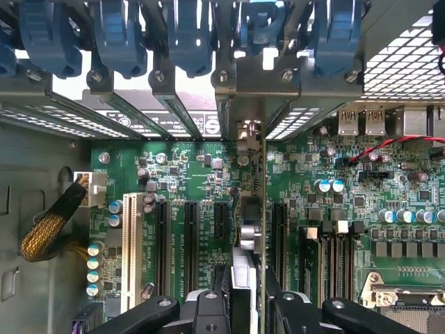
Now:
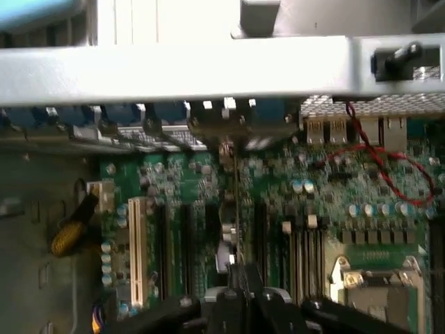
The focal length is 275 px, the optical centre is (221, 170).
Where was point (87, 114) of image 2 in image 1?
[70, 54]
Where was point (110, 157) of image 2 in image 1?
[103, 143]
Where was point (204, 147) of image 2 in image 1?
[216, 137]
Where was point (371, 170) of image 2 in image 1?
[410, 170]
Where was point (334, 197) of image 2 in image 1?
[365, 200]
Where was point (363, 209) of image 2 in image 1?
[400, 216]
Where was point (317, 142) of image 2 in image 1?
[350, 134]
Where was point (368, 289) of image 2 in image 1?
[404, 311]
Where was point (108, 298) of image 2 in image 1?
[92, 313]
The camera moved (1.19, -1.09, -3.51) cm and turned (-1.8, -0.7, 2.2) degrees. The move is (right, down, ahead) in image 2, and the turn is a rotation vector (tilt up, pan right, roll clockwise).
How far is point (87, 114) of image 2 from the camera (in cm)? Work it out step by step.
Same point in image 1: (70, 54)
Lens distortion: small
Corrected for the turn = (70, 54) rotated by (1.8, 0.7, -2.2) degrees = (68, 50)
Parallax in y = 50 − 114 = -64 px
Pixels from centre = 50 − 170 = -120 px
Depth = (focal length × move down − pixels from centre × move ahead) ÷ parallax = (275 × (-1.09) − (-120) × (-3.51)) ÷ (-64) = (-299.75 − 421.2) ÷ (-64) = -720.95 ÷ (-64) = 11.3 cm
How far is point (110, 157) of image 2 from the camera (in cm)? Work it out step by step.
Same point in image 1: (103, 143)
Lens distortion: small
Corrected for the turn = (103, 143) rotated by (1.8, 0.7, -2.2) degrees = (105, 139)
Parallax in y = 139 − 157 = -18 px
Pixels from centre = 139 − 170 = -31 px
Depth = (focal length × move down − pixels from centre × move ahead) ÷ parallax = (275 × (-1.09) − (-31) × (-3.51)) ÷ (-18) = (-299.75 − 108.81) ÷ (-18) = -408.56 ÷ (-18) = 22.7 cm
